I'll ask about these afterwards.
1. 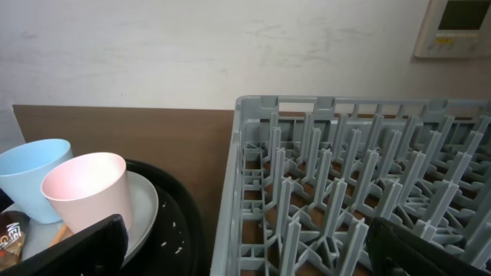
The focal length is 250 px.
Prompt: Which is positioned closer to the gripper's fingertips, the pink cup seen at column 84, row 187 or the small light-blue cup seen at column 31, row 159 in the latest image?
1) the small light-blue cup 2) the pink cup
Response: 2

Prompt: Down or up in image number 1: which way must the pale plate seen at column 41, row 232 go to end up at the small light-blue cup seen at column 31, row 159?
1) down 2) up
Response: 2

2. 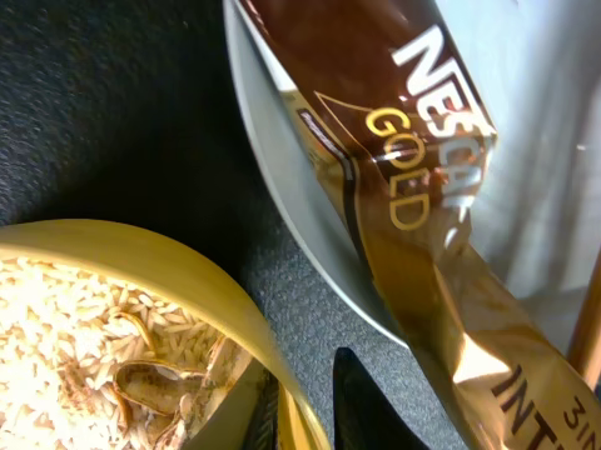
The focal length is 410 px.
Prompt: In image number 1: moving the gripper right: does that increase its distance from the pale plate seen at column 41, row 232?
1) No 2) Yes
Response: 2

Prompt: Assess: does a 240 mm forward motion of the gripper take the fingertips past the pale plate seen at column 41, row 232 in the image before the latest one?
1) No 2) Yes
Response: 2

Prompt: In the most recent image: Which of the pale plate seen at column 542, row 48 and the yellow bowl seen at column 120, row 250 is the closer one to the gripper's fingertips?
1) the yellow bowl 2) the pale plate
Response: 1

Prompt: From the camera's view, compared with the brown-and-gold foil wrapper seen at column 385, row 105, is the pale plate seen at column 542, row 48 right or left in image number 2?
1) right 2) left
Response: 1

